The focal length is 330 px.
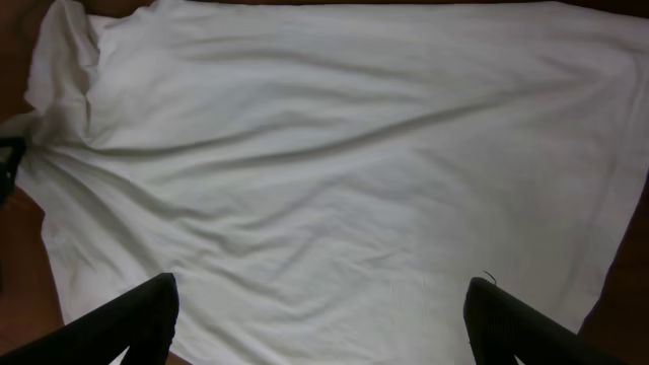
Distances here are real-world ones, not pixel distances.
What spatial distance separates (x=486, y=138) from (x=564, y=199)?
0.07 meters

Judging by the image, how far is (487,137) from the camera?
0.26m

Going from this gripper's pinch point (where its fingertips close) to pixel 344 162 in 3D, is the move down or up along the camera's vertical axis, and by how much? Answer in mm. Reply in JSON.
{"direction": "up", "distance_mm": 52}

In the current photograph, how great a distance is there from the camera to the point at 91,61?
400mm

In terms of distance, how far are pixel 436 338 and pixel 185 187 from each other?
0.30 m

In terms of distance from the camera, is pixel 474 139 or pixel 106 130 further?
pixel 106 130

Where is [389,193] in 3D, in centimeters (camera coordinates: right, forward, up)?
(6.1, 29.6, -1.1)

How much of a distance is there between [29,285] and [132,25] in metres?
0.45

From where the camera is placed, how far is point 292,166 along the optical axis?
320 mm

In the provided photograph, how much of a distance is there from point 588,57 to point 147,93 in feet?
1.36

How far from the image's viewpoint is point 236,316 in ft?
1.21

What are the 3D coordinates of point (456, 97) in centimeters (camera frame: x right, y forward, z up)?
(10.9, 26.4, 6.7)

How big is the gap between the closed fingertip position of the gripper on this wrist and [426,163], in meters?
0.21

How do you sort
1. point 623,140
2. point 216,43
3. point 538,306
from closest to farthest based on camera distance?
point 623,140 → point 538,306 → point 216,43

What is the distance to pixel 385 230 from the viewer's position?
0.989ft

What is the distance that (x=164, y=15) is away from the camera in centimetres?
35.2

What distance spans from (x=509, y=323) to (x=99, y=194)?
0.48 metres

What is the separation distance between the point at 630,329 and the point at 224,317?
0.37 meters

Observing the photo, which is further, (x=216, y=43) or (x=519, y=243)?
(x=216, y=43)

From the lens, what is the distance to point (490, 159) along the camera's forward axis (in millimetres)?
263

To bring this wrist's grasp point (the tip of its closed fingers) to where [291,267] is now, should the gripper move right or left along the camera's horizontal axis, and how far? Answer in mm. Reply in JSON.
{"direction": "left", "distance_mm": 30}

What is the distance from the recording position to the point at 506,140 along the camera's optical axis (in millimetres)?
257

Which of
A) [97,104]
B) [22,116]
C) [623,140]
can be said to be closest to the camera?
[623,140]

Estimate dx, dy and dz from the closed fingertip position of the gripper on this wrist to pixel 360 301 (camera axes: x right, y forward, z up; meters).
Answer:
(0.038, 0.224, -0.082)

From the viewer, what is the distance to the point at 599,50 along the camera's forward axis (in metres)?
0.23

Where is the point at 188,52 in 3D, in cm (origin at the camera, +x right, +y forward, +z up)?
(-14.2, 34.8, 13.7)

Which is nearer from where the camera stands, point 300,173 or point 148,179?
point 300,173
